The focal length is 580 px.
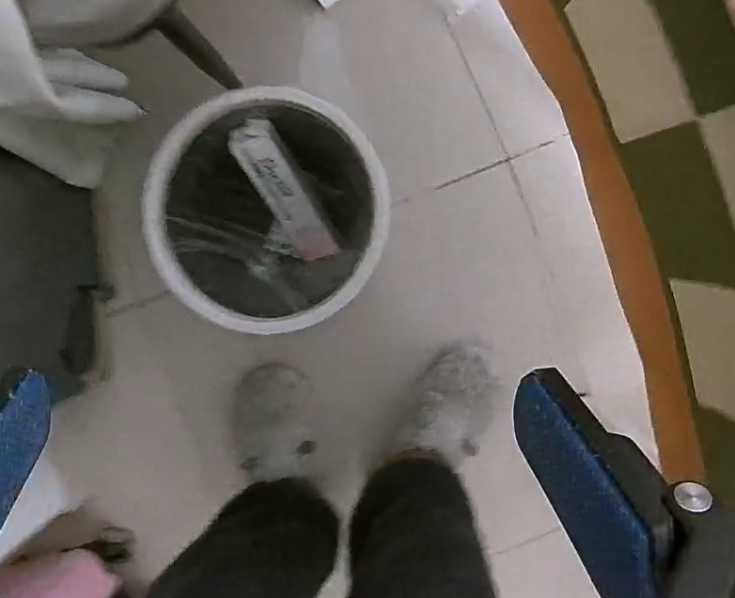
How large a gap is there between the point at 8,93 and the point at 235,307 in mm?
310

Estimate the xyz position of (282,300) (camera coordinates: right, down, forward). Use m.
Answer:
(-0.094, 0.002, 0.645)

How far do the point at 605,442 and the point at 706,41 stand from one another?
0.460ft

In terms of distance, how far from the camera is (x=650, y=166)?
0.236m

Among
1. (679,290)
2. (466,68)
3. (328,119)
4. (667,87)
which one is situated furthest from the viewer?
(466,68)

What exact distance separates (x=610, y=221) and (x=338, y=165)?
384 mm

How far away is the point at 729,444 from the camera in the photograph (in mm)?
240

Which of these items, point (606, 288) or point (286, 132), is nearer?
point (286, 132)

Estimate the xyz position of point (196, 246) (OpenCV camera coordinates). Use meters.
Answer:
(-0.187, -0.056, 0.618)

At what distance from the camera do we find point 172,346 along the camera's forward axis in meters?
0.814

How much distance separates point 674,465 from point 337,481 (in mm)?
596

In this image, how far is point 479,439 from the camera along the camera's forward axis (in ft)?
2.691

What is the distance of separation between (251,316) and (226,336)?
0.262 metres

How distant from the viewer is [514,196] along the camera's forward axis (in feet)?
2.595

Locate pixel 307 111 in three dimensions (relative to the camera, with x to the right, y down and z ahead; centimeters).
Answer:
(-5.6, -18.1, 54.0)

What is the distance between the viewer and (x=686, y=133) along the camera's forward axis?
19.3 cm

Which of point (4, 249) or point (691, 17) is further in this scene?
point (4, 249)

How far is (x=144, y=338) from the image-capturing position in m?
0.813

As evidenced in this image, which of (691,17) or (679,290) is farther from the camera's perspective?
(679,290)

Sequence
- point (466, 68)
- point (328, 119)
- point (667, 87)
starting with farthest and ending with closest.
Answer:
point (466, 68), point (328, 119), point (667, 87)

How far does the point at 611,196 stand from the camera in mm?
283

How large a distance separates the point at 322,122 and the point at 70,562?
722 millimetres

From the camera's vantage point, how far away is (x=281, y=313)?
577mm
